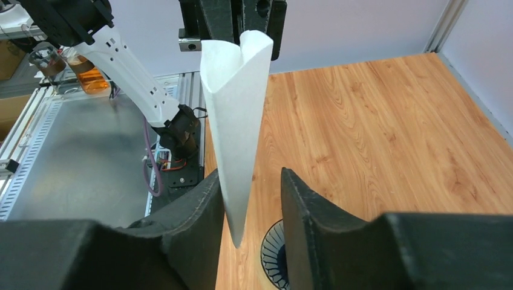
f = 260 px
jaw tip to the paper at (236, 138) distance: 1.7 in
